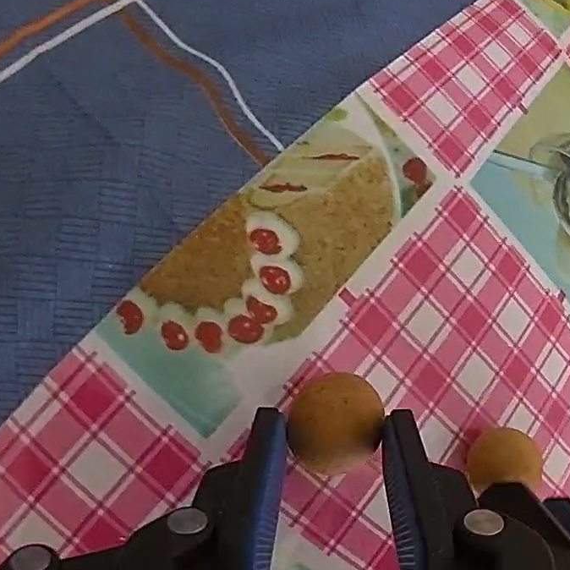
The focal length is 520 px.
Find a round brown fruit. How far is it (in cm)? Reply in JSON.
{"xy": [335, 417], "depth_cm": 12.2}
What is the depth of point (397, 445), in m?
0.106
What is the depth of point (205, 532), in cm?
7.8
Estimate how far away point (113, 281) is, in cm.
13.2
